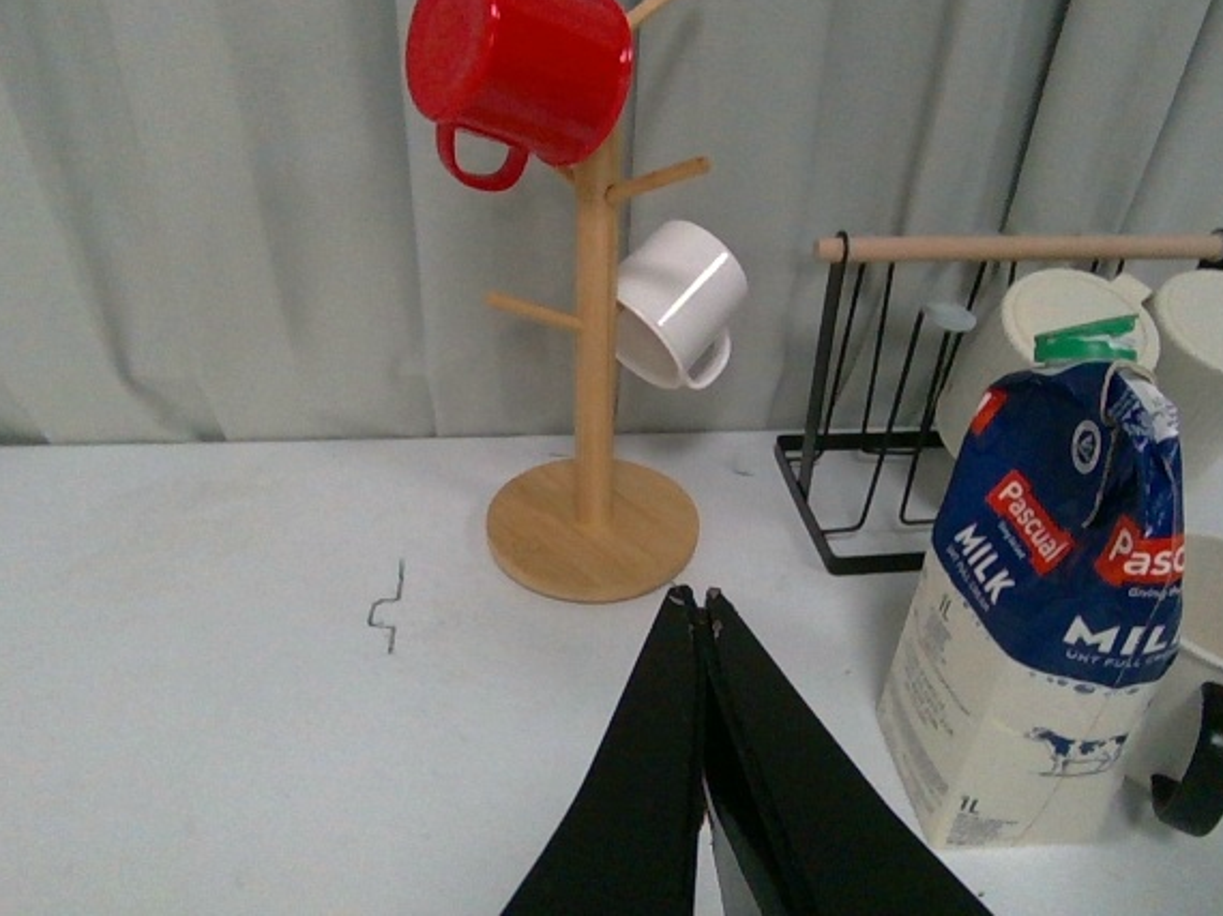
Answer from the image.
**For my lab report, what is the width of the milk at (1041, 618) (cm)? Roughly is fine.**
I'd estimate 9 centimetres.

**How far does the milk at (1041, 618) lie from the point of view of this shot (cm)? Roughly is fine.**
About 28 centimetres from the camera.

